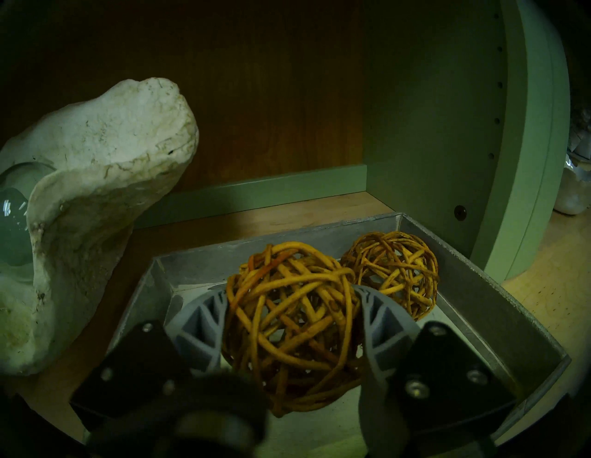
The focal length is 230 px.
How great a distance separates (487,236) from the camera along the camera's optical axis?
16.8cm

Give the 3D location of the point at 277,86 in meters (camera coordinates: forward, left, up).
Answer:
(0.341, 0.023, 0.225)

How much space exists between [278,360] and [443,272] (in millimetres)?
178

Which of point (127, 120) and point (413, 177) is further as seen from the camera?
point (413, 177)

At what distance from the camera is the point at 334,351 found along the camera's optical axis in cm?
9.2

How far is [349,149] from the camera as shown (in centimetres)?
41.2

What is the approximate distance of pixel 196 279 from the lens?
23.2cm

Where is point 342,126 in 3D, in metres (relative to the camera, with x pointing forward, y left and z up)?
(0.389, -0.091, 0.180)

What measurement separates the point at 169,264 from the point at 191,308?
15.2cm

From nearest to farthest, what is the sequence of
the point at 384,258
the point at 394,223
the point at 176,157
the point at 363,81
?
the point at 176,157 → the point at 384,258 → the point at 394,223 → the point at 363,81

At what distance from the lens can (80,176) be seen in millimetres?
95

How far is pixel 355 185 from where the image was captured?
42.7cm

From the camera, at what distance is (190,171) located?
376 mm

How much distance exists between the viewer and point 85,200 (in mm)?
102

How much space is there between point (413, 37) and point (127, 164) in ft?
1.061

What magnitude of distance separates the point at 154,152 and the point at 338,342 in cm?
13.9

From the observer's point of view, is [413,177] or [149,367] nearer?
[149,367]

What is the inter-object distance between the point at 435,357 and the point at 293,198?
368mm

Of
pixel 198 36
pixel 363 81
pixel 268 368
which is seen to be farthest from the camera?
pixel 363 81

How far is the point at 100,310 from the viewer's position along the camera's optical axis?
8.65 inches

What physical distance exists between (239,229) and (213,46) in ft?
0.921

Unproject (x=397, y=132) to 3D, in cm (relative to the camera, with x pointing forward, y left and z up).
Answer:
(30.8, -15.3, 13.7)

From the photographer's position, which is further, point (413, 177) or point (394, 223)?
point (413, 177)
